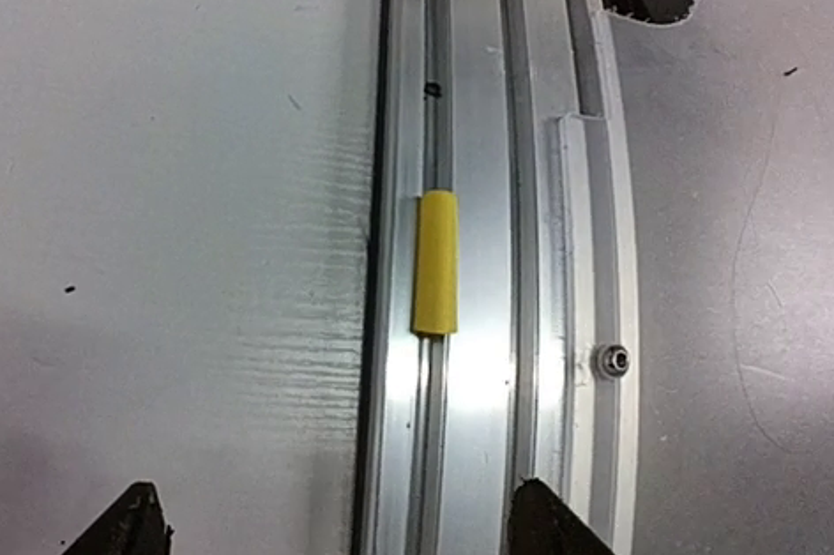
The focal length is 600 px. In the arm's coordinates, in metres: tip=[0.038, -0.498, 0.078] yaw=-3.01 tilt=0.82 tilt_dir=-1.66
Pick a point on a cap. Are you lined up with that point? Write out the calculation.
Cap: pixel (433, 262)
Spot straight below the gripper: (290, 470)
Offset right in the image ≈ 0.037 m
Offset up in the image ≈ 0.059 m
Image right, in the arm's axes = (cos(yaw), sin(yaw)) = (cos(-3.01), sin(-3.01)) = (-0.991, -0.131)
Image up, in the arm's axes = (-sin(yaw), cos(yaw)) = (0.131, -0.991)
Move = offset right × image right + offset up × image up = 0.037 × (-0.991, -0.131) + 0.059 × (0.131, -0.991) = (-0.029, -0.063) m
New position = tip + move = (0.038, -0.498) + (-0.029, -0.063) = (0.009, -0.561) m
Distance to move = √((-0.029)² + (-0.063)²) = 0.069 m
Lined up (within 0.02 m)? 0.069 ≥ 0.02, so no
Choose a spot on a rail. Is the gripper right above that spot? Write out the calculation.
Rail: pixel (500, 144)
Spot straight below the gripper: (290, 470)
Offset right in the image ≈ 0.065 m
Offset up in the image ≈ 0.100 m
Image right, in the arm's axes = (cos(yaw), sin(yaw)) = (cos(-3.01), sin(-3.01)) = (-0.991, -0.131)
Image up, in the arm's axes = (-sin(yaw), cos(yaw)) = (0.131, -0.991)
Move = offset right × image right + offset up × image up = 0.065 × (-0.991, -0.131) + 0.100 × (0.131, -0.991) = (-0.051, -0.108) m
New position = tip + move = (0.038, -0.498) + (-0.051, -0.108) = (-0.013, -0.606) m
Distance to move = √((-0.051)² + (-0.108)²) = 0.119 m
Lined up (within 0.02 m)? 0.119 ≥ 0.02, so no
